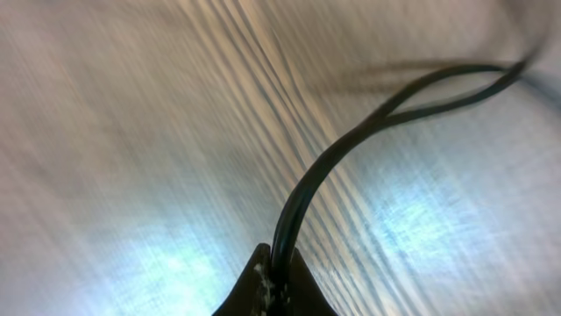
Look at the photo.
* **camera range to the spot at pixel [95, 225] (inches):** 6.9
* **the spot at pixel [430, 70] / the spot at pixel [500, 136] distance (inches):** 1.9
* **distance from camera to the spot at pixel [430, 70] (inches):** 5.7
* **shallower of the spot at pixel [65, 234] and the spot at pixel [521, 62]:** spot at pixel [521, 62]
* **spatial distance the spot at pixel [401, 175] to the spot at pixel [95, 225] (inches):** 7.2
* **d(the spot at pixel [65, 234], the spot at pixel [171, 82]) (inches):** 4.7
